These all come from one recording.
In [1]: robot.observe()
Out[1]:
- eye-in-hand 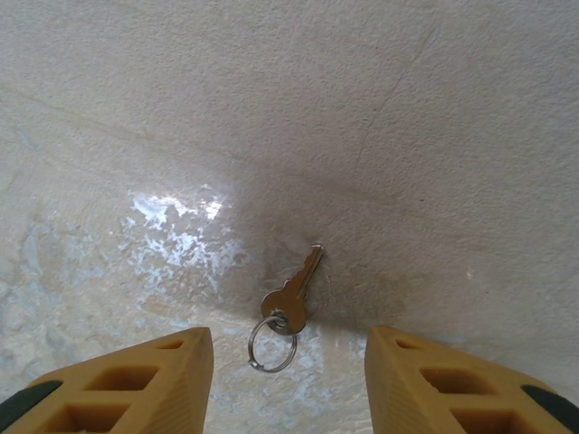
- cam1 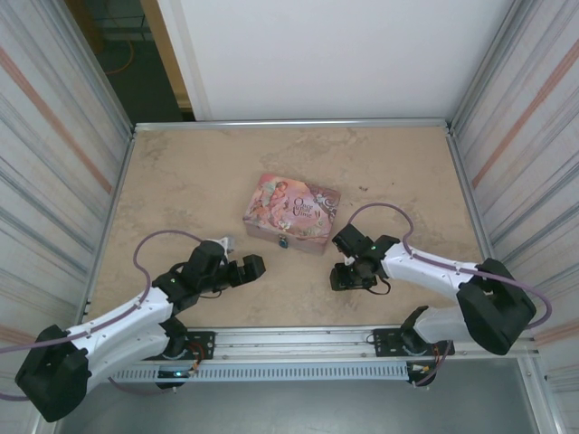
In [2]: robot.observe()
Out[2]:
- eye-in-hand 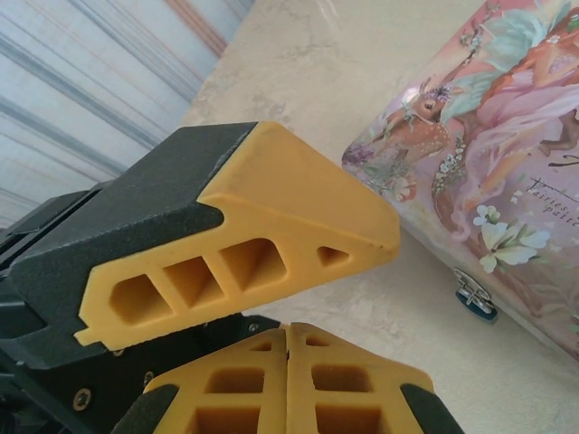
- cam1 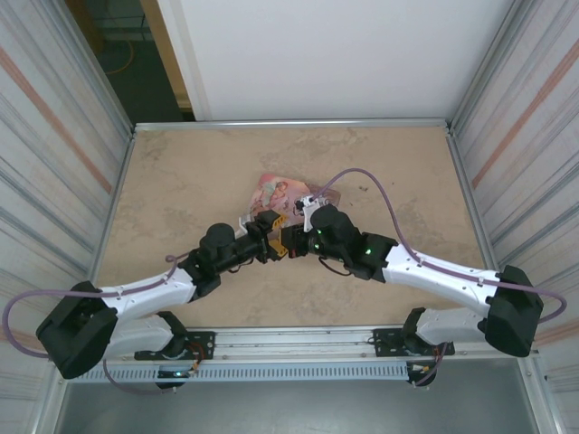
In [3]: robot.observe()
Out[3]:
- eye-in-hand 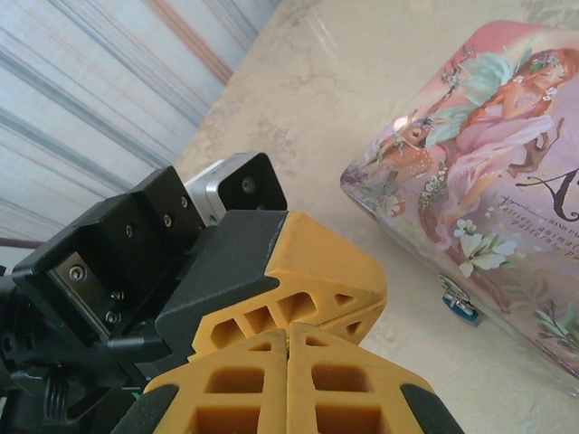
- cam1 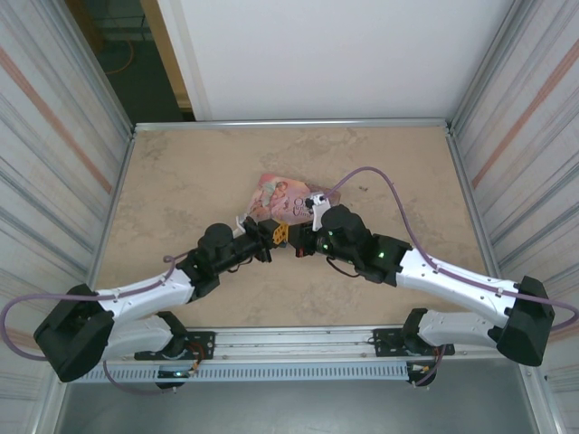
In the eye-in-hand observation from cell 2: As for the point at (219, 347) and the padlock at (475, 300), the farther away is the padlock at (475, 300).
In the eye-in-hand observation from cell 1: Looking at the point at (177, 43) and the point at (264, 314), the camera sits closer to the point at (177, 43).
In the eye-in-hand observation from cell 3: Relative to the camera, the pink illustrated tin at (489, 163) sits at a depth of 22.7 cm.
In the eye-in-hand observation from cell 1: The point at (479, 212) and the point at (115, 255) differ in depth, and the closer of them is the point at (479, 212).
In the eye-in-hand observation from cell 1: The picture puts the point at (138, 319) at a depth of 11.8 cm.
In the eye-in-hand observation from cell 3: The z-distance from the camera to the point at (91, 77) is 57.0 cm.
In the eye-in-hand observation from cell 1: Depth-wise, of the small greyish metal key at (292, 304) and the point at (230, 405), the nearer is the small greyish metal key at (292, 304).
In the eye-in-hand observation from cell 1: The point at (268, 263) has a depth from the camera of 9.9 cm.
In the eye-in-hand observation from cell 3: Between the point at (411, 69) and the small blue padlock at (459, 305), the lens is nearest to the small blue padlock at (459, 305).
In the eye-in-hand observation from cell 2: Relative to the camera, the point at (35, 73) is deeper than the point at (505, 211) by 32.2 cm.
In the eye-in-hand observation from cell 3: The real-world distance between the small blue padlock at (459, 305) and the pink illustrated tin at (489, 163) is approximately 9.3 cm.
